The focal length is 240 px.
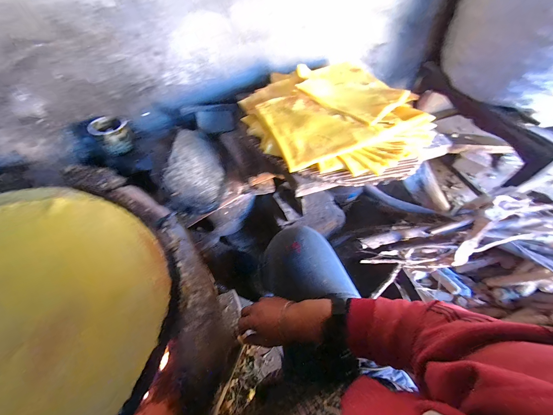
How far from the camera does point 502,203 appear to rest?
0.726 m

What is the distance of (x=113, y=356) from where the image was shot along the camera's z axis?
17.49 inches

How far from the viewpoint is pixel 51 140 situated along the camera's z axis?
2.368 ft

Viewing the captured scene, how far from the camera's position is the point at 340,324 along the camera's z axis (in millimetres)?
394

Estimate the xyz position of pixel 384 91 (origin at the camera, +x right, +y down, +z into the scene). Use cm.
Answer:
(33.2, -35.7, 74.8)

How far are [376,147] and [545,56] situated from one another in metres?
0.668

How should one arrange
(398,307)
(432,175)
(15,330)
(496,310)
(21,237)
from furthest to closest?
1. (432,175)
2. (496,310)
3. (21,237)
4. (15,330)
5. (398,307)

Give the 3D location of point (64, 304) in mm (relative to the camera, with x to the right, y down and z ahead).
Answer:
(-397, 182, 451)

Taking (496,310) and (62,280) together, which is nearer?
(62,280)

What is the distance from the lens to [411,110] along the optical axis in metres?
0.699

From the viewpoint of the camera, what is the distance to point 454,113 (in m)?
1.147

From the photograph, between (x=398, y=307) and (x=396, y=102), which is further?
(x=396, y=102)

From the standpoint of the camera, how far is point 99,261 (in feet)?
1.622

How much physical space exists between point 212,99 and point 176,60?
0.159m

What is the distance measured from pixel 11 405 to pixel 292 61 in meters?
1.063

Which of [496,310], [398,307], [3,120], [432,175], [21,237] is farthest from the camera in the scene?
[432,175]

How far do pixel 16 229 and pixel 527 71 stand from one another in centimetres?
142.6

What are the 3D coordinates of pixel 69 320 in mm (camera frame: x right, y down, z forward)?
(-382, 209, 445)

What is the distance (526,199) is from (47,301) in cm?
129.9

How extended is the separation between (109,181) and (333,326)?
63.7 centimetres

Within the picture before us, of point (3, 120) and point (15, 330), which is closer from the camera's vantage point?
point (15, 330)

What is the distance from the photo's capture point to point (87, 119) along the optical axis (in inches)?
28.63

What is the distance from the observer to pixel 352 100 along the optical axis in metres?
0.742
